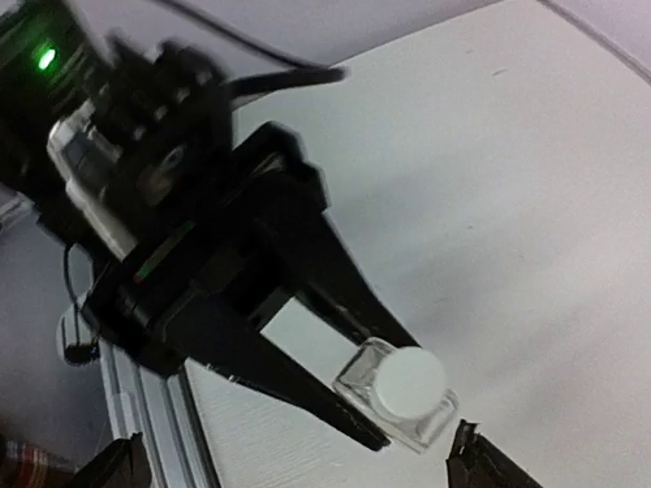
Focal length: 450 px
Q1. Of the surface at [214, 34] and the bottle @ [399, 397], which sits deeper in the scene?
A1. The surface at [214, 34].

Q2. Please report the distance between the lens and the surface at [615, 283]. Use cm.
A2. That's 38.6 centimeters.

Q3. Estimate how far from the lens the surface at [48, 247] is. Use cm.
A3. Its depth is about 57.6 centimeters.

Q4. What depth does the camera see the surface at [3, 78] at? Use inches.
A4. Looks like 5.1 inches.

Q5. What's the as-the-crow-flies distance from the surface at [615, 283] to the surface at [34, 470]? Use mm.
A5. I'd say 657 millimeters.

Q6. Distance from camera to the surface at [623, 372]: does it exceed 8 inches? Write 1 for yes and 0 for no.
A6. 1

